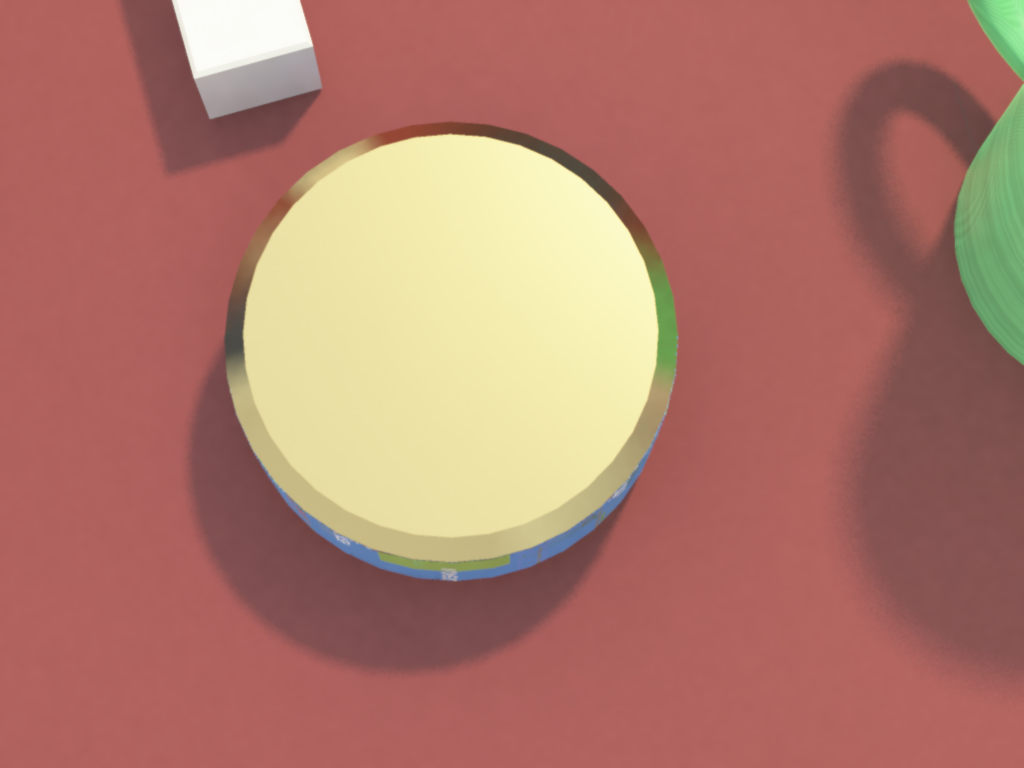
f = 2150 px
1. Estimate how far the point at (497, 444) lies from the can at (451, 349) in the physical scene. Report lengths in cm. Leave out the unit.
2.0
2. Where along the depth axis is the point at (188, 441), counting from the camera, in cm? Leave out the unit.
43.0
3. What depth would a depth sensor at the camera report for the can at (451, 349), in cm? Leave out the unit.
39.8
